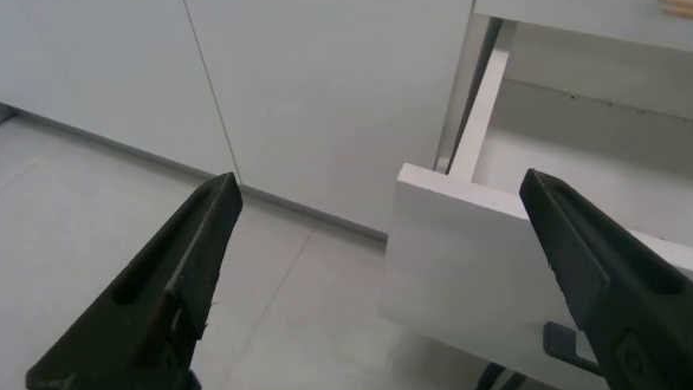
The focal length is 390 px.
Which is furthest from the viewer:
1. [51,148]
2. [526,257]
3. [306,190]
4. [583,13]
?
[51,148]

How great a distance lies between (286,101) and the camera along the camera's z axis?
1.860 ft

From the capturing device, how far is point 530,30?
0.53 meters

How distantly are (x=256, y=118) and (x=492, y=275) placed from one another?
0.46m

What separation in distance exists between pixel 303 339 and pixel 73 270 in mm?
480

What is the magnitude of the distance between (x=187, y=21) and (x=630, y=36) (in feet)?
1.72

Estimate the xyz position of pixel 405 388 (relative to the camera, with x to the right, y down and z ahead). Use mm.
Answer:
(91, 309, 610)

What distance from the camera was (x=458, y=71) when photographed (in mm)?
437

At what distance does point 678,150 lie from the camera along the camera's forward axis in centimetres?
49.6

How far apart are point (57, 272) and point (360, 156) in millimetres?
644

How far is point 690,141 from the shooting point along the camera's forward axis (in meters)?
0.51

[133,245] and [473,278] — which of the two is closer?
[473,278]

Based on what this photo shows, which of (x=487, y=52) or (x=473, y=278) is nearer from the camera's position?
(x=473, y=278)

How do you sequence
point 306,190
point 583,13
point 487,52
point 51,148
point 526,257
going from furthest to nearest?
1. point 51,148
2. point 306,190
3. point 487,52
4. point 583,13
5. point 526,257

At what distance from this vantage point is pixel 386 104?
0.50 meters

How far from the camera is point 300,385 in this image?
61.2cm

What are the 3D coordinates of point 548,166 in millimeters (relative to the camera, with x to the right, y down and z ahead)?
(251, -37, 482)

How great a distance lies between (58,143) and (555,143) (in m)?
1.10

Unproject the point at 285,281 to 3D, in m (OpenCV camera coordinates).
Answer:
(-0.120, 0.166, 0.739)

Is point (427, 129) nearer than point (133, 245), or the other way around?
point (427, 129)

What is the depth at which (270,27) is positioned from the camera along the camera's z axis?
19.34 inches

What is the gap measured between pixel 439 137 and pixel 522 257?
28.2 centimetres

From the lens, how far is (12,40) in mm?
732
